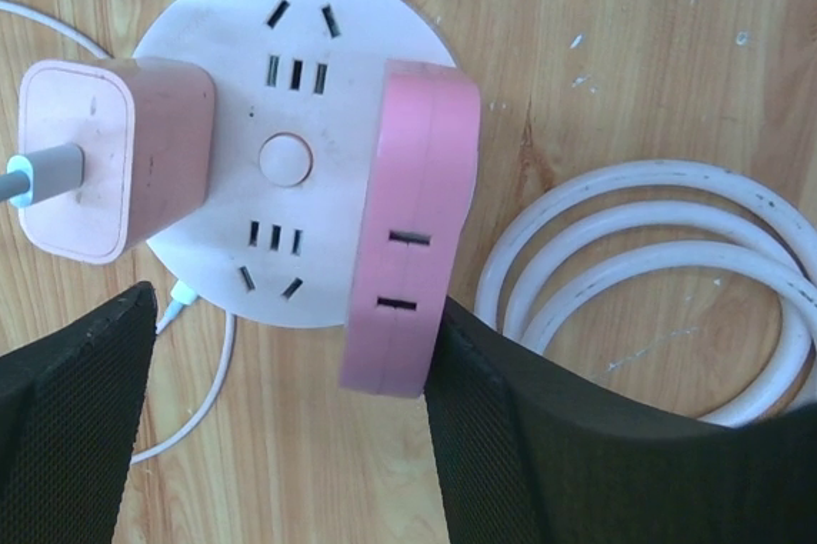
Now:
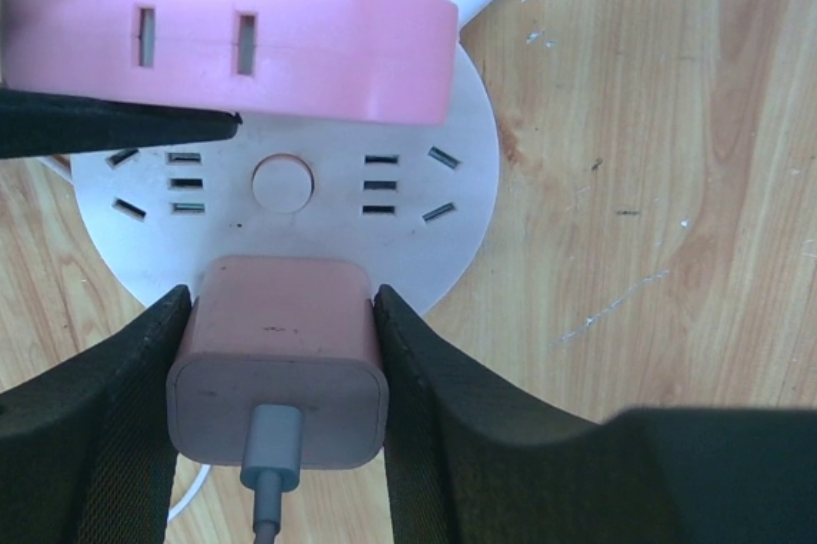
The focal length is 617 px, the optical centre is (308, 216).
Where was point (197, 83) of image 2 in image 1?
moved
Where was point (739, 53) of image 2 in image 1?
[783, 120]
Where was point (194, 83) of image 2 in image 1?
moved
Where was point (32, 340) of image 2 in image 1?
[101, 293]
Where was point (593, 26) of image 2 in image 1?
[637, 78]
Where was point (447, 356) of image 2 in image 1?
on the gripper
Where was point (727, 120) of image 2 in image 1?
[768, 184]
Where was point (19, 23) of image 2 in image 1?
moved
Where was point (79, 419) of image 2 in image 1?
on the gripper
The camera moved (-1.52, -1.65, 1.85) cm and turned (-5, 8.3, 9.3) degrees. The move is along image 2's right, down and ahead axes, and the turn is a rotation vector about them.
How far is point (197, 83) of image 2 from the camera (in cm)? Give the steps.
Match in image 1: it moved, so can't triangulate
Depth by eye ≈ 7.5 cm
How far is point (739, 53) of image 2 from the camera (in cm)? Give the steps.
Match in image 1: (783, 120)
Lens distortion: small
Without the rotation = (783, 120) rotated by (5, -8.3, -9.3) degrees = (639, 12)
Parallax in x = 639 - 739 = -100 px
Pixels from centre = 639 - 308 = 331 px
Depth = (focal length · move right - pixels from centre · move ahead) / parallax = (617 · (-1.52) - 331 · 1.85) / (-100) = (-937.84 - 612.35) / (-100) = -1550.19 / (-100) = 15.5 cm
